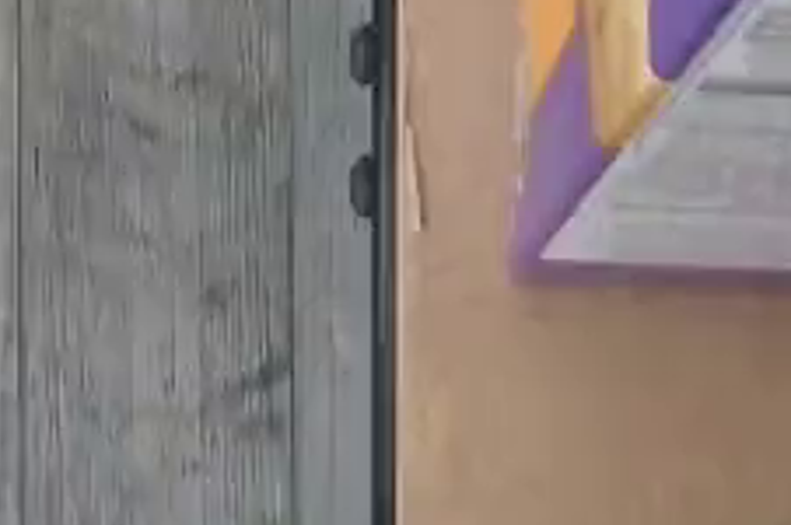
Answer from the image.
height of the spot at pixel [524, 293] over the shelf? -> about 0.0 cm
